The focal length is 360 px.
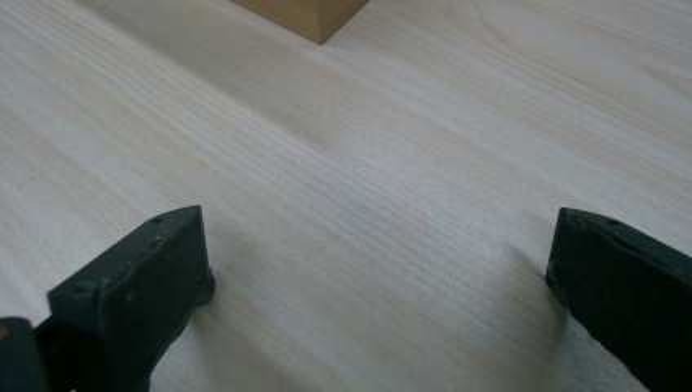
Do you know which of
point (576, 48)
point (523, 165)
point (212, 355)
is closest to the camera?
point (212, 355)

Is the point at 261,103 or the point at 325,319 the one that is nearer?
the point at 325,319

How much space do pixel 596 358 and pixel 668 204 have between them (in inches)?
2.22

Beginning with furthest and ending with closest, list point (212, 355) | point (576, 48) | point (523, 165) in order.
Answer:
point (576, 48) > point (523, 165) > point (212, 355)

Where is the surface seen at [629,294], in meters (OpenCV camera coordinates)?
(0.049, 0.017, 0.061)

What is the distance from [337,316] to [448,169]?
0.058 m

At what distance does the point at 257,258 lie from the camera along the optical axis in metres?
0.102

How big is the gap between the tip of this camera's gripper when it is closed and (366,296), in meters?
0.026

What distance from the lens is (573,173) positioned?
11.5cm

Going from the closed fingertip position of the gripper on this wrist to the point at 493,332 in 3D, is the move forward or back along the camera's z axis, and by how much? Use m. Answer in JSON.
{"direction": "back", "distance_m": 0.019}

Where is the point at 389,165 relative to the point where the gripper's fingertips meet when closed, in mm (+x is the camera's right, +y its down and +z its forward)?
(5, -16, 3)

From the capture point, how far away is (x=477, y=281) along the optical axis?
0.099 metres

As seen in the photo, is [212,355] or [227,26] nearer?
[212,355]

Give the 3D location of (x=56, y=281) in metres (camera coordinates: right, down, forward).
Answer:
(-0.081, 0.024, 0.099)

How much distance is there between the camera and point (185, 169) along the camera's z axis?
115 mm

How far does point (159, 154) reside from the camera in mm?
117

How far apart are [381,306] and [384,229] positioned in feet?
0.073

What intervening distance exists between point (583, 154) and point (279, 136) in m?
0.102

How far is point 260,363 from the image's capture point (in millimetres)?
90

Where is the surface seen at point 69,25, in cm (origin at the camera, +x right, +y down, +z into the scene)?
(-11.4, -7.0, 14.5)

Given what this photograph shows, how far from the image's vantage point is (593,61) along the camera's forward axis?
0.138 meters

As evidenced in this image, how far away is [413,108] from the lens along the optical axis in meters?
0.126

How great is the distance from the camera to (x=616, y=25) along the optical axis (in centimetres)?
14.7

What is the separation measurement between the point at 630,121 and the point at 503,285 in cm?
8.1

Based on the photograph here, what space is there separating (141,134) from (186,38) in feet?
0.156

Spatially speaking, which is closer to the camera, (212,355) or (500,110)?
(212,355)

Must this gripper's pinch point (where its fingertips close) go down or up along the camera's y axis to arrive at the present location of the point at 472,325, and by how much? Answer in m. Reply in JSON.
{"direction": "down", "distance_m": 0.028}
